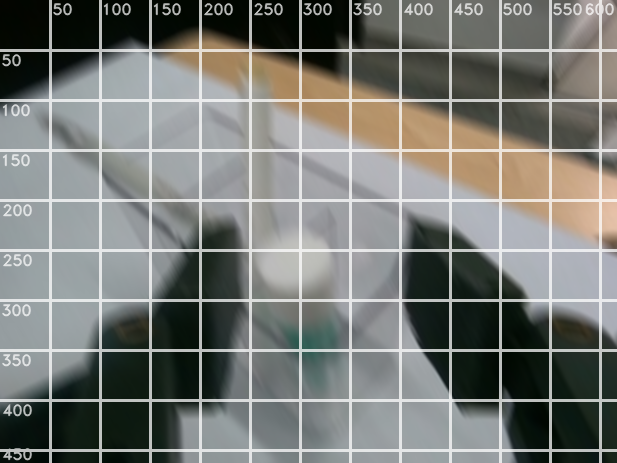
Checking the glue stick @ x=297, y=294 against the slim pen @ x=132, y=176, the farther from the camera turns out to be the slim pen.
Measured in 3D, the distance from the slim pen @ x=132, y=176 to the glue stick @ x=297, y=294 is 3.7 inches.
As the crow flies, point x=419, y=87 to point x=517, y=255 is 58.2 inches.
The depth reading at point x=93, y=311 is 9.9 inches.
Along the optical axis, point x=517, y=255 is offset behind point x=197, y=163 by 1.7 inches.
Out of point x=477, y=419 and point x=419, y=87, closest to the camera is point x=477, y=419.
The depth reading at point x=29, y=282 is 10.6 inches.
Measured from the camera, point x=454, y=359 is 3.2 inches away.
